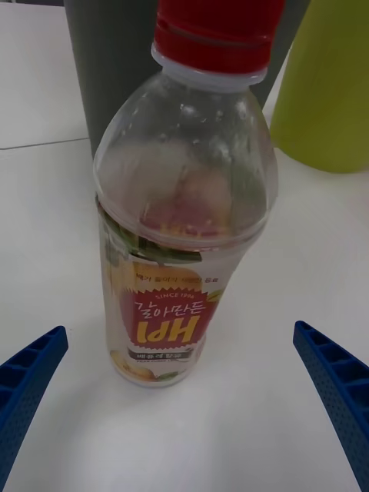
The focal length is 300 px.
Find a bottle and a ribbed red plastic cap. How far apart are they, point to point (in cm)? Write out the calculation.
Bottle: pixel (180, 185), depth ≈ 8.7 cm
Ribbed red plastic cap: pixel (222, 36), depth ≈ 6.8 cm
Difference in the image plane ≈ 3.2 cm
Depth difference = 8.7 - 6.8 = 1.9 cm
Total distance = √(difference in the image plane² + depth difference²) = √(3.2² + 1.9²) = 3.7 cm
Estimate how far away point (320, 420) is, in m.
0.199
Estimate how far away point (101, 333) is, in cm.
22.0
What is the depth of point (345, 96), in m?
0.341
